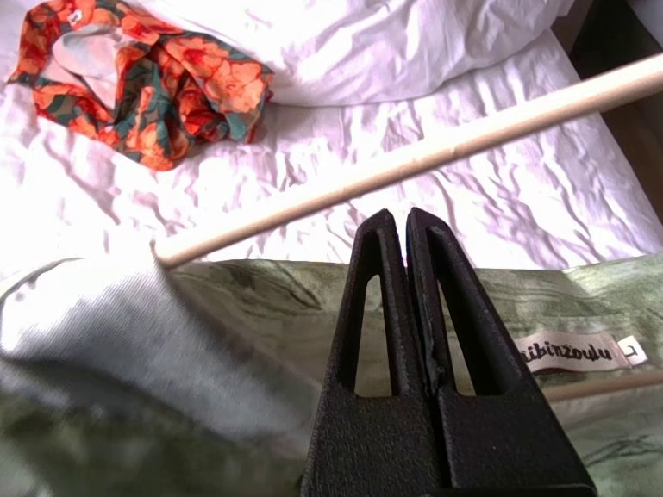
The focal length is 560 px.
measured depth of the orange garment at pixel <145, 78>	33 inches
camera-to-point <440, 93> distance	39 inches
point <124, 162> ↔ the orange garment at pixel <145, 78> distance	5 inches
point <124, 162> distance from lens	35 inches
